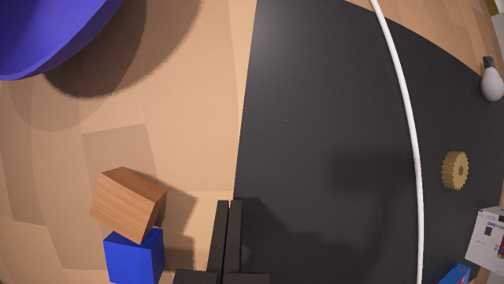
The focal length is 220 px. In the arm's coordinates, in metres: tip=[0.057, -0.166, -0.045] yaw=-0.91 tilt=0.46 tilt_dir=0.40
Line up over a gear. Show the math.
Gear: pixel (453, 168)
Spot straight below the gripper: (230, 209)
Gap right in the picture ≈ 0.186 m
Gap up in the picture ≈ 0.018 m
Picture right, in the arm's axes = (cos(yaw), sin(yaw)) = (cos(-0.91), sin(-0.91)) = (0.614, -0.790)
Picture up, in the arm's axes = (-sin(yaw), cos(yaw)) = (0.790, 0.614)
Move = gap right * picture right + gap up * picture up = 0.186 * (0.614, -0.790) + 0.018 * (0.790, 0.614) = (0.128, -0.136) m
New position = tip + move = (0.057, -0.166) + (0.128, -0.136) = (0.185, -0.302) m
Distance to move = sqrt(0.128^2 + (-0.136)^2) = 0.187 m
Lined up to begin with (within 0.02 m)? 0.187 >= 0.02, so no
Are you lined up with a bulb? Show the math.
Bulb: pixel (491, 80)
Spot straight below the gripper: (230, 209)
Gap right in the picture ≈ 0.279 m
Gap up in the picture ≈ 0.109 m
Picture right, in the arm's axes = (cos(yaw), sin(yaw)) = (cos(-0.91), sin(-0.91)) = (0.614, -0.790)
Picture up, in the arm's axes = (-sin(yaw), cos(yaw)) = (0.790, 0.614)
Move = gap right * picture right + gap up * picture up = 0.279 * (0.614, -0.790) + 0.109 * (0.790, 0.614) = (0.257, -0.153) m
New position = tip + move = (0.057, -0.166) + (0.257, -0.153) = (0.314, -0.319) m
Distance to move = sqrt(0.257^2 + (-0.153)^2) = 0.299 m
Lined up (within 0.02 m)? 0.299 >= 0.02, so no
